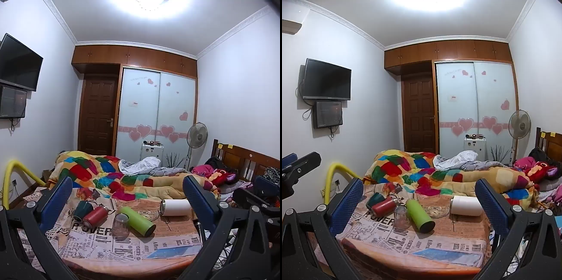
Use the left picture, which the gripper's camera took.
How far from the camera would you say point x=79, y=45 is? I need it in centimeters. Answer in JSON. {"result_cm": 199.0}
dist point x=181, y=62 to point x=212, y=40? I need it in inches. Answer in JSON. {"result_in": 34.9}
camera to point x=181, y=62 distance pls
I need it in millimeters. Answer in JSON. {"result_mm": 2284}
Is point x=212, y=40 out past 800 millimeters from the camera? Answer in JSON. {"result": true}
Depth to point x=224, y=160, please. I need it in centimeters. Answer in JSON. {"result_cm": 148.1}
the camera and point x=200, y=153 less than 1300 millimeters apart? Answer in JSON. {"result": false}
